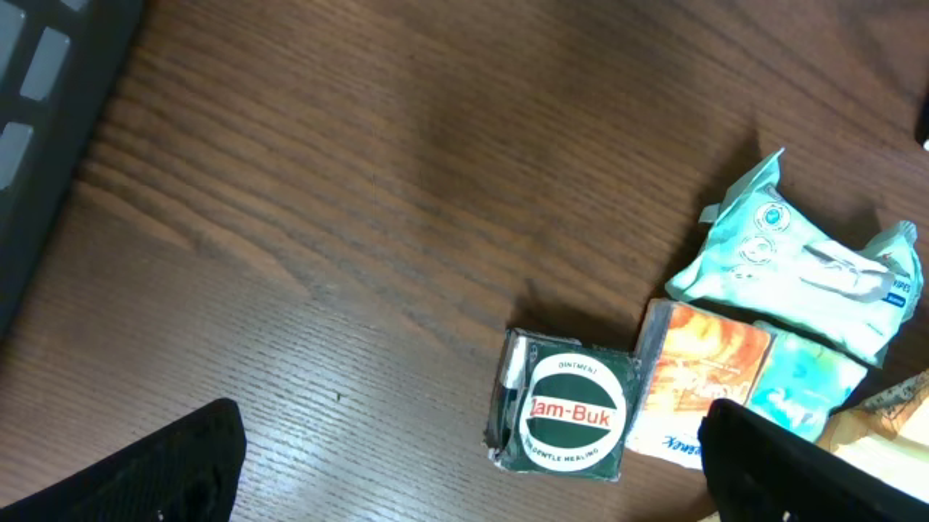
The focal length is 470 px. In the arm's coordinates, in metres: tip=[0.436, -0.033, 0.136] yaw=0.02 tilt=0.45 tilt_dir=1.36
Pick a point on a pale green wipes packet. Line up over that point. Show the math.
Pale green wipes packet: pixel (770, 267)
Where the gripper would land: (434, 322)
Gap right in the image: about 0.150 m
Gap up in the image: about 0.030 m
Image right, in the arm's axes = (cos(yaw), sin(yaw)) = (cos(0.02), sin(0.02)) = (1.000, 0.020)
Image up, in the arm's axes = (-sin(yaw), cos(yaw)) = (-0.020, 1.000)
Move = gap right * image right + gap up * image up = 0.150 * (1.000, 0.020) + 0.030 * (-0.020, 1.000) = (0.149, 0.033) m
Goal = tip + move = (0.436, -0.033) + (0.149, 0.033) = (0.585, 0.000) m
Distance to move = sqrt(0.149^2 + 0.033^2) = 0.153 m
Lined up before moving (within 0.02 m)? 0.153 >= 0.02, so no
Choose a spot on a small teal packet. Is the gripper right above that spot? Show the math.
Small teal packet: pixel (807, 382)
Where the gripper would land: (434, 322)
Gap right in the image: about 0.173 m
Gap up in the image: about -0.024 m
Image right, in the arm's axes = (cos(yaw), sin(yaw)) = (cos(0.02), sin(0.02)) = (1.000, 0.020)
Image up, in the arm's axes = (-sin(yaw), cos(yaw)) = (-0.020, 1.000)
Move = gap right * image right + gap up * image up = 0.173 * (1.000, 0.020) + (-0.024) * (-0.020, 1.000) = (0.173, -0.021) m
Goal = tip + move = (0.436, -0.033) + (0.173, -0.021) = (0.609, -0.054) m
Distance to move = sqrt(0.173^2 + (-0.021)^2) = 0.174 m
Lined up (within 0.02 m)? 0.174 >= 0.02, so no
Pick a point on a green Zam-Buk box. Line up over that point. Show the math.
Green Zam-Buk box: pixel (566, 398)
Where the gripper would land: (434, 322)
Gap right in the image: about 0.058 m
Gap up in the image: about -0.030 m
Image right, in the arm's axes = (cos(yaw), sin(yaw)) = (cos(0.02), sin(0.02)) = (1.000, 0.020)
Image up, in the arm's axes = (-sin(yaw), cos(yaw)) = (-0.020, 1.000)
Move = gap right * image right + gap up * image up = 0.058 * (1.000, 0.020) + (-0.030) * (-0.020, 1.000) = (0.059, -0.029) m
Goal = tip + move = (0.436, -0.033) + (0.059, -0.029) = (0.495, -0.062) m
Distance to move = sqrt(0.059^2 + (-0.029)^2) = 0.066 m
Lined up before moving (within 0.02 m)? 0.066 >= 0.02, so no
